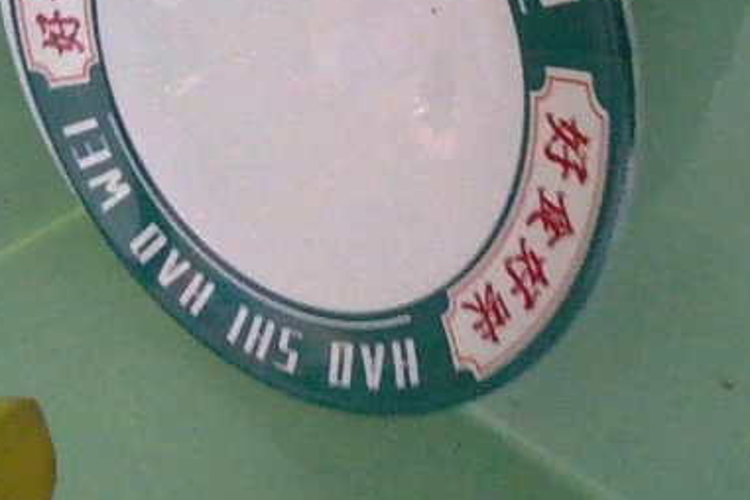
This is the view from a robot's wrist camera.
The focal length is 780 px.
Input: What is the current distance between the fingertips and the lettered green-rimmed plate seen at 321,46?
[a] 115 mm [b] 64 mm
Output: a
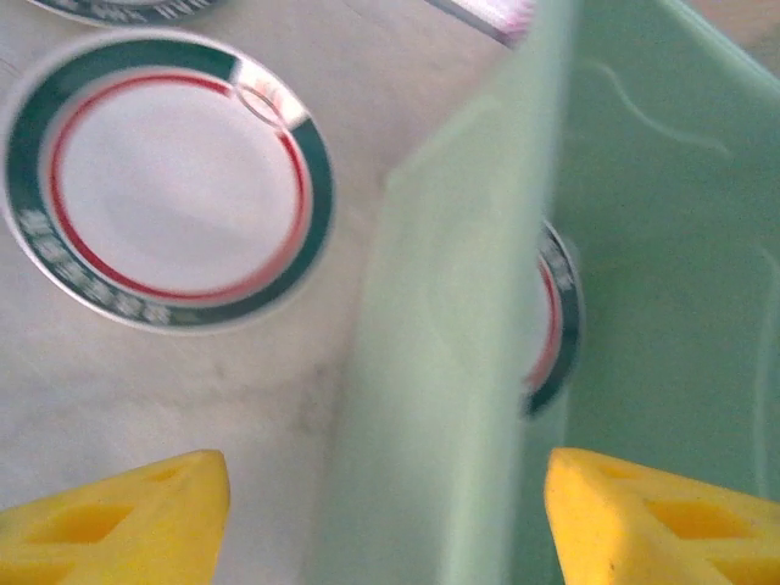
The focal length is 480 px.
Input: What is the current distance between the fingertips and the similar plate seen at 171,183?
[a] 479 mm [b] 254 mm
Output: b
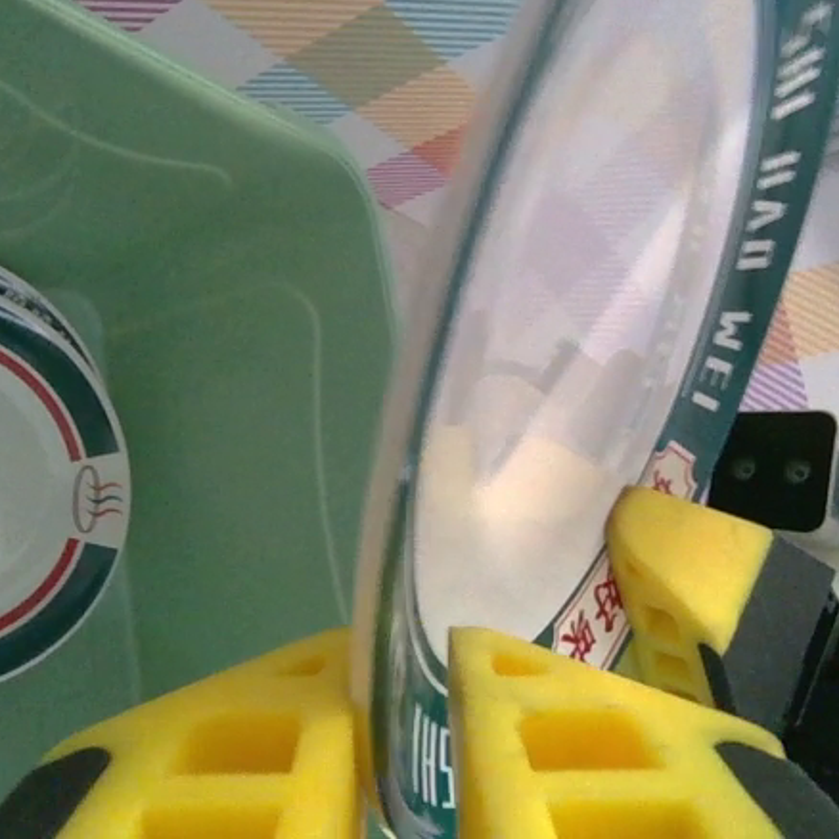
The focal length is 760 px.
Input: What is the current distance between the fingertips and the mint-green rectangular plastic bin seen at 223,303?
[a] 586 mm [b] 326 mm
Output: b
